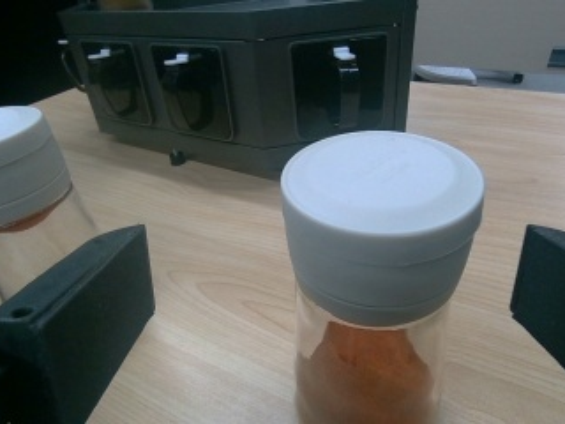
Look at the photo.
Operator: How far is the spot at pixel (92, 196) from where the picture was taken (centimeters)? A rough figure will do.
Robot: 41
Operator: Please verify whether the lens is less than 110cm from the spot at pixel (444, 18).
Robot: no
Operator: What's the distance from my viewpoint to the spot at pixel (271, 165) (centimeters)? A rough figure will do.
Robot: 39
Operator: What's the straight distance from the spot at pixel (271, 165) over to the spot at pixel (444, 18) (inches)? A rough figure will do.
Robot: 57
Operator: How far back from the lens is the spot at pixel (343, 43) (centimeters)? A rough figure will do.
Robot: 33
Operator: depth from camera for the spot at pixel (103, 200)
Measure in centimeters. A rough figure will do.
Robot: 40
